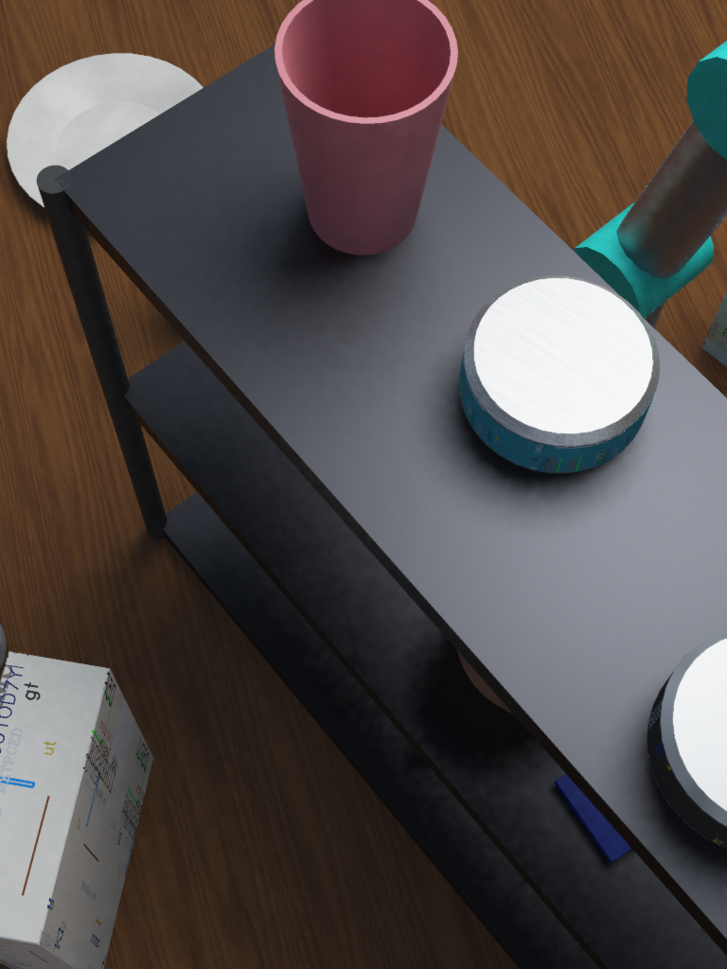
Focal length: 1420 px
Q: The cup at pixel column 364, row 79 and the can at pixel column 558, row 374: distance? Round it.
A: about 16 cm
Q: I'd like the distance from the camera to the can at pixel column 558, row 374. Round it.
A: about 61 cm
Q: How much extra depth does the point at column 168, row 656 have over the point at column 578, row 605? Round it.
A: about 44 cm
